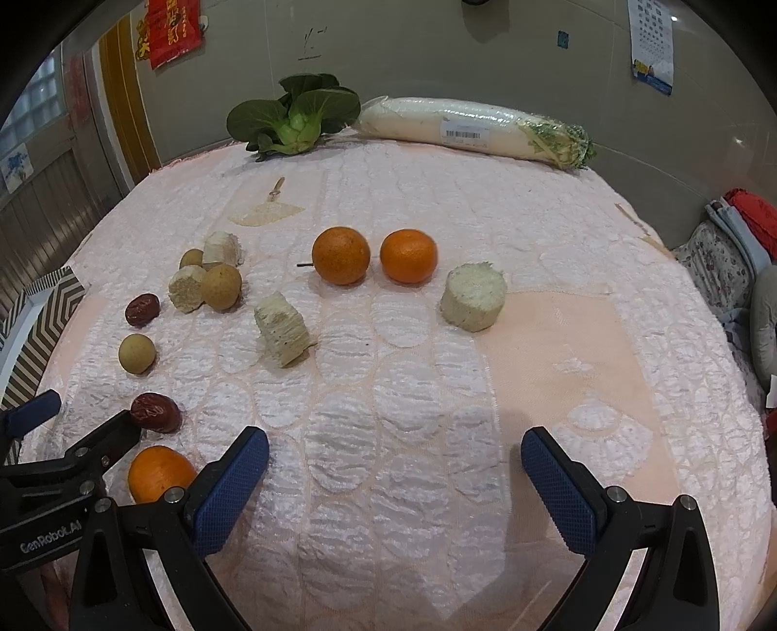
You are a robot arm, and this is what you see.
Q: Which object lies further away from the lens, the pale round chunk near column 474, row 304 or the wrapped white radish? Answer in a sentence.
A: Of the pale round chunk near column 474, row 304 and the wrapped white radish, the one with the larger depth is the wrapped white radish.
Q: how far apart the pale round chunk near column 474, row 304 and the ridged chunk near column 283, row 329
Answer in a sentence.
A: Measured point to point, the pale round chunk near column 474, row 304 and the ridged chunk near column 283, row 329 are 8.8 centimetres apart.
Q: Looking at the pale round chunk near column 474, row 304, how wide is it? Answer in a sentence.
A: The real-world width of the pale round chunk near column 474, row 304 is close to 3.1 centimetres.
